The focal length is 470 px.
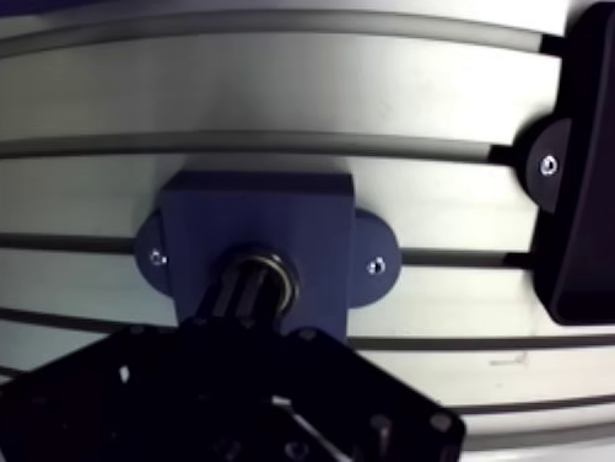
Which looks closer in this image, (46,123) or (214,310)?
(214,310)

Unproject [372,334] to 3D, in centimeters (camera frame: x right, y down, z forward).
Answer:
(3.2, 5.1, 22.6)

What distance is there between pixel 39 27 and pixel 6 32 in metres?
0.020

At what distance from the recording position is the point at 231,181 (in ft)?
0.603

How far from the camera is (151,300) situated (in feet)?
0.741

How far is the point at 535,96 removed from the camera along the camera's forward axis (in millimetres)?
173

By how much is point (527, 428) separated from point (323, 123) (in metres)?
0.225

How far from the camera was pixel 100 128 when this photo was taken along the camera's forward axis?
0.621 feet

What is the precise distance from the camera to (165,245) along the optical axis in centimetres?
20.1

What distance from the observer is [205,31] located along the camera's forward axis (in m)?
0.176

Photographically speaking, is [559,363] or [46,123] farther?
[559,363]

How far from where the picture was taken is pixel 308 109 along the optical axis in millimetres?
182

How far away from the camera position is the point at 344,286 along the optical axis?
18.7 centimetres

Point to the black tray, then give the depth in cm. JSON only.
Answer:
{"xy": [611, 221], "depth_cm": 19.0}

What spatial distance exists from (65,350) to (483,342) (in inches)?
9.34

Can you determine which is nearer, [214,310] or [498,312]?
[214,310]

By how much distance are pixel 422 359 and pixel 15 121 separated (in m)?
0.236

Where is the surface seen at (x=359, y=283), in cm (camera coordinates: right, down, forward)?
(2.2, 2.2, 20.2)
